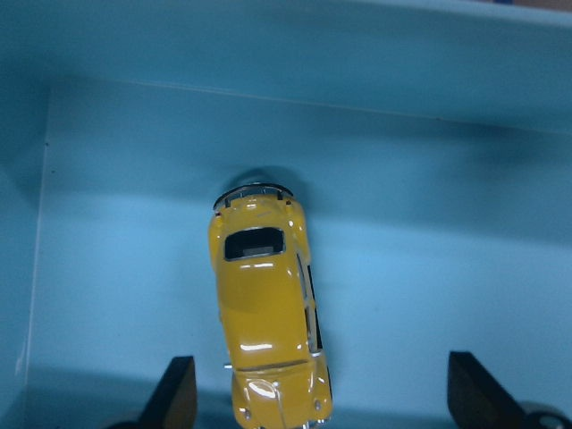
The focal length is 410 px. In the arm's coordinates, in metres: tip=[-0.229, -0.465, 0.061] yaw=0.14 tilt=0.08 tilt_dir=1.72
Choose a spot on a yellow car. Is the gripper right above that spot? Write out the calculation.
Yellow car: at (256, 231)
Spot straight below the gripper: (314, 344)
Offset right in the image ≈ -0.025 m
Offset up in the image ≈ 0.052 m
Image right, in the arm's axes = (cos(yaw), sin(yaw)) = (cos(0.14), sin(0.14)) = (0.990, 0.140)
Image up, in the arm's axes = (-sin(yaw), cos(yaw)) = (-0.140, 0.990)
Move = offset right × image right + offset up × image up = -0.025 × (0.990, 0.140) + 0.052 × (-0.140, 0.990) = (-0.032, 0.048) m
Goal = tip + move = (-0.229, -0.465) + (-0.032, 0.048) = (-0.261, -0.417) m
Distance to move = √((-0.032)² + 0.048²) = 0.058 m
Lined up (within 0.02 m)? 0.058 ≥ 0.02, so no
